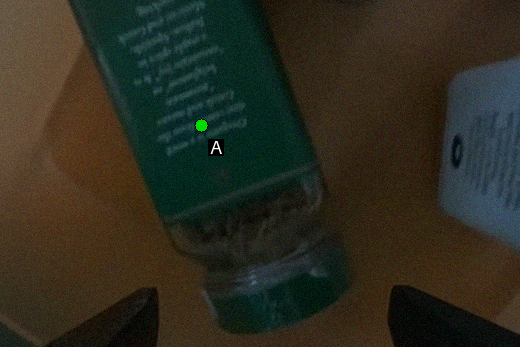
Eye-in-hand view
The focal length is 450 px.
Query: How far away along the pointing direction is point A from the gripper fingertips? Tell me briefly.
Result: 0.016m ahead.
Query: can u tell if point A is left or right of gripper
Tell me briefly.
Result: Left, no doubt.
